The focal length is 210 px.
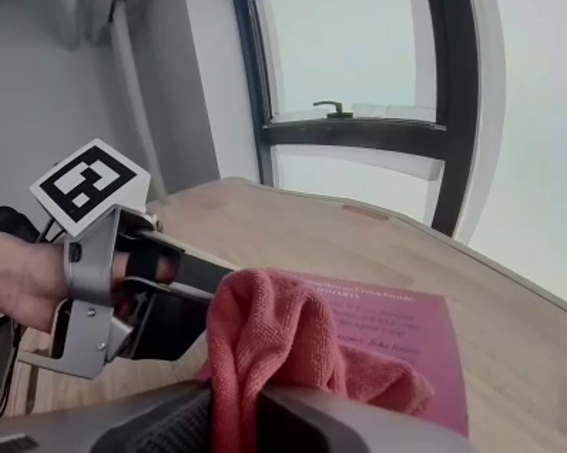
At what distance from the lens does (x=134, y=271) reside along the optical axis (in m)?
0.110

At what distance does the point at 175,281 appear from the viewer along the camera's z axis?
0.114 meters

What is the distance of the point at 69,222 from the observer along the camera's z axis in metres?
0.088

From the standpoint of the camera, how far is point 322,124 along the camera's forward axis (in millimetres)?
913

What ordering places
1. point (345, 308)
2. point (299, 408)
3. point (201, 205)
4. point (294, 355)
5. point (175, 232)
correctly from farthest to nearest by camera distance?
point (201, 205), point (175, 232), point (345, 308), point (294, 355), point (299, 408)

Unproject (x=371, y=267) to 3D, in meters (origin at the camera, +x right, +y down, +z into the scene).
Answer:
(0.128, 0.055, 0.310)

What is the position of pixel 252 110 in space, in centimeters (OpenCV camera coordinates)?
(-13.9, -61.3, 110.0)

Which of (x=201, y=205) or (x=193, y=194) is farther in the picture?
(x=193, y=194)

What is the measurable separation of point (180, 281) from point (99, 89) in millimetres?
2082

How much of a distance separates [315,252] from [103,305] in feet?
0.996

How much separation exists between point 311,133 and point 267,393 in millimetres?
1033

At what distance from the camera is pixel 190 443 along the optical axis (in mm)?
51

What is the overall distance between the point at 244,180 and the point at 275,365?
87.4cm

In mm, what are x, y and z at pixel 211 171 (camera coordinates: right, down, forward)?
(-374, -305, 1124)

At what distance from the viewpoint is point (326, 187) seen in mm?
1066

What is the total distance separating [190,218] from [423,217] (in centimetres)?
77.9

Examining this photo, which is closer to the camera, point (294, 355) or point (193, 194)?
point (294, 355)

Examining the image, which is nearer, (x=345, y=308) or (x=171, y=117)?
(x=345, y=308)

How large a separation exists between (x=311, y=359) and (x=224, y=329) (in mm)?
42

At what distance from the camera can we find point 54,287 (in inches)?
3.15

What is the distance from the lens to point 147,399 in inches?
2.10

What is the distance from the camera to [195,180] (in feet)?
4.365

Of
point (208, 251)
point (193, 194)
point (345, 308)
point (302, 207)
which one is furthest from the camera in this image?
point (193, 194)
